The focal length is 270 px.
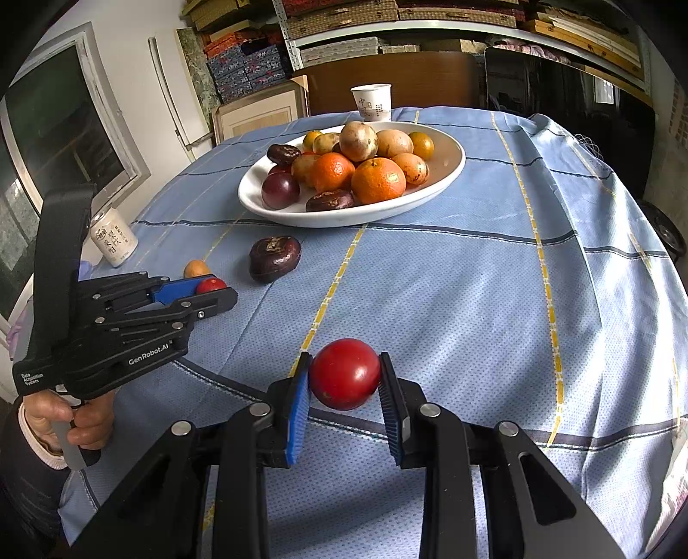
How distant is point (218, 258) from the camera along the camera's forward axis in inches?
9.85

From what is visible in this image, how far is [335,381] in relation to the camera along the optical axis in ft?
0.326

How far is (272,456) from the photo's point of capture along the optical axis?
0.062m

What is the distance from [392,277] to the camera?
190 millimetres

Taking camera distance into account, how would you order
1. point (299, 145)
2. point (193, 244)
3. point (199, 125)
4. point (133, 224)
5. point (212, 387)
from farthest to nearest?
point (199, 125) > point (133, 224) > point (299, 145) > point (193, 244) > point (212, 387)

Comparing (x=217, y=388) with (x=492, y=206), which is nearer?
(x=217, y=388)

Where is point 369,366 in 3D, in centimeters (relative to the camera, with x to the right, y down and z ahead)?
(0.9, 3.0, 10.5)

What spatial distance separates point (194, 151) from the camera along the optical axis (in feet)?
4.112

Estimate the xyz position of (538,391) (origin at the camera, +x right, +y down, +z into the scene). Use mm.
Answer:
(106, 55, 111)

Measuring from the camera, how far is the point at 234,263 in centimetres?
23.8

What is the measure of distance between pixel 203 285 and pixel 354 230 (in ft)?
0.453

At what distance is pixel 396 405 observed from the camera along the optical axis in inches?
3.13

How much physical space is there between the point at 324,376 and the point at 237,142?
0.698 meters

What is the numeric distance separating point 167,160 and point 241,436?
5.406ft

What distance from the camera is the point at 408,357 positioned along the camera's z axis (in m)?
0.150

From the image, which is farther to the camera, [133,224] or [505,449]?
[133,224]

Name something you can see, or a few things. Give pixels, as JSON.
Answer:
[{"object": "white can", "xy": [113, 239]}]

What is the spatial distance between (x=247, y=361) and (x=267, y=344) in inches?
0.76
